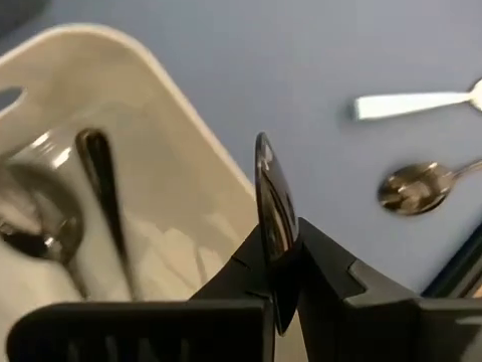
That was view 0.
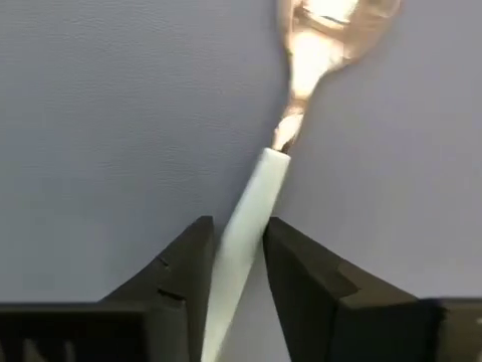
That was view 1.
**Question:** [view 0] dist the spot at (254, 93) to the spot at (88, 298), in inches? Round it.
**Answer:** 6

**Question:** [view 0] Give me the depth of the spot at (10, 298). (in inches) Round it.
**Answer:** 7

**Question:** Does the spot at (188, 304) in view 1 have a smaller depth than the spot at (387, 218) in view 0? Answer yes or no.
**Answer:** Yes.

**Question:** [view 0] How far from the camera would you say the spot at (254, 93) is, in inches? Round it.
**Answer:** 8

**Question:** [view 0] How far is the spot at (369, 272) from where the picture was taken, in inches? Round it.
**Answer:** 3

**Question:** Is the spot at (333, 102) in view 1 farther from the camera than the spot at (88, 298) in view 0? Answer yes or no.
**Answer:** No.

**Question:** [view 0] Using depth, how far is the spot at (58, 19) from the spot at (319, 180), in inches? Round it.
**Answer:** 7

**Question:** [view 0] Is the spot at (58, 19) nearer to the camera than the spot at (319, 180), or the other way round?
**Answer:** spot at (58, 19)

